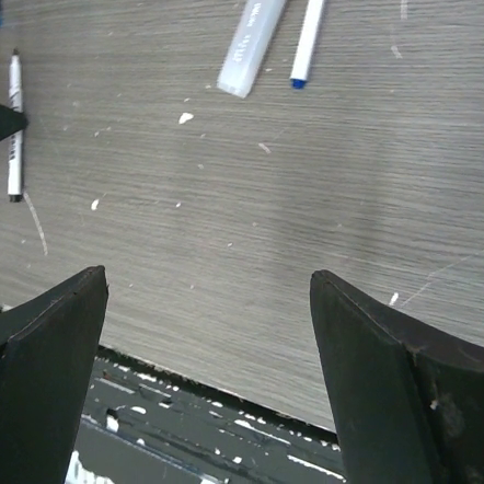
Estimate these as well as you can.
In this image, the depth of the white pen at (15,67) is roughly 380mm.
The TCP must translate sideways to align with the white pen at (15,67), by 174mm to the left.
